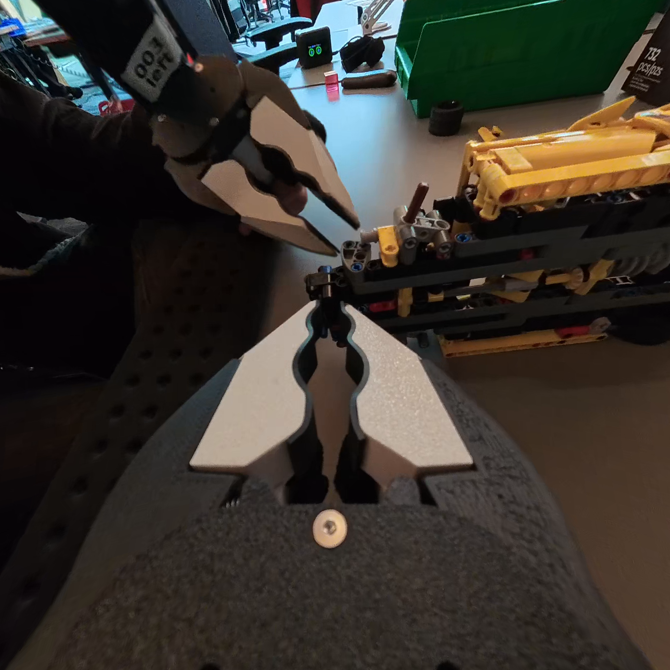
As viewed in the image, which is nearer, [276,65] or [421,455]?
[421,455]

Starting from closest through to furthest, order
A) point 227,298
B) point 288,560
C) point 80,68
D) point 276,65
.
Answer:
point 288,560, point 227,298, point 276,65, point 80,68

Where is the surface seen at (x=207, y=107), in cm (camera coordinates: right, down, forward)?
(-8.3, -14.8, 18.3)

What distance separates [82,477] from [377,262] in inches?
7.98

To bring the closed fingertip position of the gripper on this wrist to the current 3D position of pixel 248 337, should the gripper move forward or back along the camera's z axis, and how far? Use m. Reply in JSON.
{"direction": "forward", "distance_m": 0.065}

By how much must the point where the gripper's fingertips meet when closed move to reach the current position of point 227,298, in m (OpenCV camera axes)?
(-0.087, -0.014, 0.078)

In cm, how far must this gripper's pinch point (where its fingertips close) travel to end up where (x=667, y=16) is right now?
56.5

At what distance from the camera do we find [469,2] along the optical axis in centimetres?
46.4

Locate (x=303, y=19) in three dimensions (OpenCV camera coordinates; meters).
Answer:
(-0.120, -1.188, 1.059)

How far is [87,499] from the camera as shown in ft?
0.502

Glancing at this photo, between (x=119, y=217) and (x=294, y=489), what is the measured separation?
388 millimetres

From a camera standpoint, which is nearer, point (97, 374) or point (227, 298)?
point (227, 298)

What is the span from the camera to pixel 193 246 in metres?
0.278

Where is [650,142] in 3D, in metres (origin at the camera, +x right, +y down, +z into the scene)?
(0.120, -0.073, 0.107)

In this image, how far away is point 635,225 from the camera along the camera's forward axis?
0.116 meters

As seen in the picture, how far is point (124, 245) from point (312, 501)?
1.273 feet

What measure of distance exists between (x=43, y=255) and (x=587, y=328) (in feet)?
1.866

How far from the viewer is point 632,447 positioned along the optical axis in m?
0.153

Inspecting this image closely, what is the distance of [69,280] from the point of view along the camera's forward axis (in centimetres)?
35.7

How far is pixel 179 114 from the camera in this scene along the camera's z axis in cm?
18.7

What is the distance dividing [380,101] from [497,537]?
2.116ft

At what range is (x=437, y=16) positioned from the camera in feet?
1.567

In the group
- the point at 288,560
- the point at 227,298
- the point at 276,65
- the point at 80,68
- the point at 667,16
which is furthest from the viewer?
the point at 80,68

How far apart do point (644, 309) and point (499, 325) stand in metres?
0.086

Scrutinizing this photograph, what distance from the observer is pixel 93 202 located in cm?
33.1

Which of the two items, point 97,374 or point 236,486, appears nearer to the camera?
point 236,486

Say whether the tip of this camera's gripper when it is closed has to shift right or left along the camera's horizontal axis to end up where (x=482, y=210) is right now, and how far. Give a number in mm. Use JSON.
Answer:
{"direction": "right", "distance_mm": 63}
